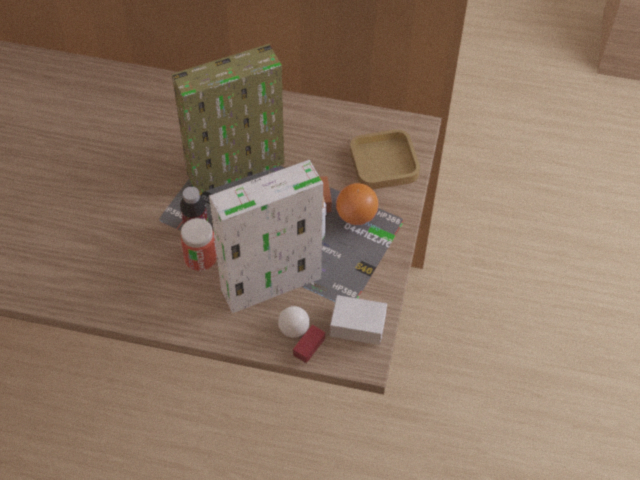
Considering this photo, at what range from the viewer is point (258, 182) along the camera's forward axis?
180.3 cm

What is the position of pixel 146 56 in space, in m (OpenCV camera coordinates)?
(-0.414, -0.438, 2.567)

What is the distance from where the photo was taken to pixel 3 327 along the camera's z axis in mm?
2937

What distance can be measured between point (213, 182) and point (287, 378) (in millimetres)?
863

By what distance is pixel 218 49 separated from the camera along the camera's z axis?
8.171ft

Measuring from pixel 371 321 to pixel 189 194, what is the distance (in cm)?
41.7

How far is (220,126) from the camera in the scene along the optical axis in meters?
2.029

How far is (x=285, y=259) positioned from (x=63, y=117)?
65.3 centimetres

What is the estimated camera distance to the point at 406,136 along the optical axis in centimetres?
222.3

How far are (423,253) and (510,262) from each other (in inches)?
10.64

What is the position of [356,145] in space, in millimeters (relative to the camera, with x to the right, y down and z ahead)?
(76, -196, 2233)

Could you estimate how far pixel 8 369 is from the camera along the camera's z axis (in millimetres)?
2866

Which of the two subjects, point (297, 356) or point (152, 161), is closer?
point (297, 356)

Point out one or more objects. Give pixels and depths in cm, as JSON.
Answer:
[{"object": "ball", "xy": [293, 322], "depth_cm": 194.2}, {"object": "tray", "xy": [384, 159], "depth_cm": 221.6}]

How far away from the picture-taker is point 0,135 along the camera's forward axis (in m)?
2.245

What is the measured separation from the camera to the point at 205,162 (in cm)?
209.5

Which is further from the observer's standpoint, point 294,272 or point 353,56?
point 353,56

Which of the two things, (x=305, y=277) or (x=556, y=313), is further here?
(x=556, y=313)
